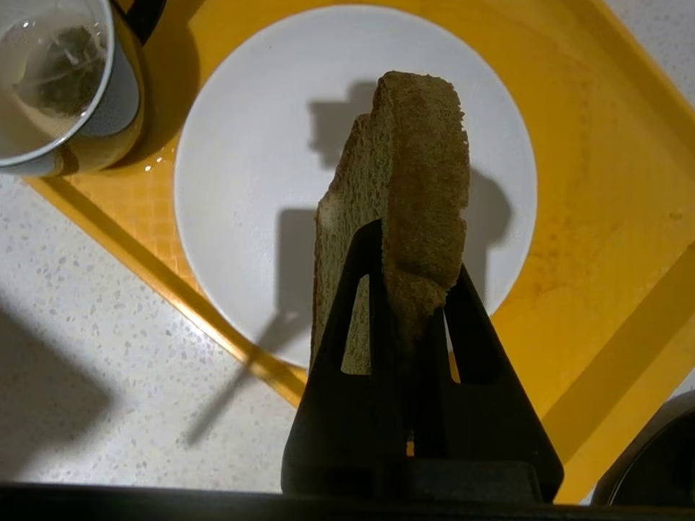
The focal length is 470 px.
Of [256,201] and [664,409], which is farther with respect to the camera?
[664,409]

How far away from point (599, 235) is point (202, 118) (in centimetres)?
25.4

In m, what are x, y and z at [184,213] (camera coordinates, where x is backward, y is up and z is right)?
(-0.249, 0.025, -0.086)

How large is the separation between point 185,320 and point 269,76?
14.6cm

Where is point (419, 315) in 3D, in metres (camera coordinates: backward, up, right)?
(-0.089, -0.011, 0.014)

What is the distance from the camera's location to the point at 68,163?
0.651 ft

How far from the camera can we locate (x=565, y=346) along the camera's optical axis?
30.5 centimetres

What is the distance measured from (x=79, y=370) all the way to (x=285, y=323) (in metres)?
0.121

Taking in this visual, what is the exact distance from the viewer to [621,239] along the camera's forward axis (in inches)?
11.97

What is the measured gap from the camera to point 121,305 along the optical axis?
0.268 m

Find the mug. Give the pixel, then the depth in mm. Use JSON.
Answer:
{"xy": [120, 95], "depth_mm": 190}

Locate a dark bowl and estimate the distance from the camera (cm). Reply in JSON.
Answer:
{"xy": [685, 428], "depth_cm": 30.4}

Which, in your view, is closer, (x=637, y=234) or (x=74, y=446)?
(x=74, y=446)

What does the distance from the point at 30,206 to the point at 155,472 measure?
168 millimetres

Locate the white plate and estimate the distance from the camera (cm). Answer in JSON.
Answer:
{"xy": [252, 145], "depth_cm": 25.8}

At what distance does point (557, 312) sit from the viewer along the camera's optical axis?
0.302 m

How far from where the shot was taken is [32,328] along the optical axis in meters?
0.263

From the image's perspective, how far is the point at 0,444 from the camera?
0.871ft

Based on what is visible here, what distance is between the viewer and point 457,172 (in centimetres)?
8.9

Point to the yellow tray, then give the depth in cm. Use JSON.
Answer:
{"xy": [613, 181], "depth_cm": 29.9}

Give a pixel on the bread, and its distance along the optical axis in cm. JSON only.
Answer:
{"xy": [422, 159], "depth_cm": 8.9}

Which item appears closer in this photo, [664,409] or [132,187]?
[132,187]
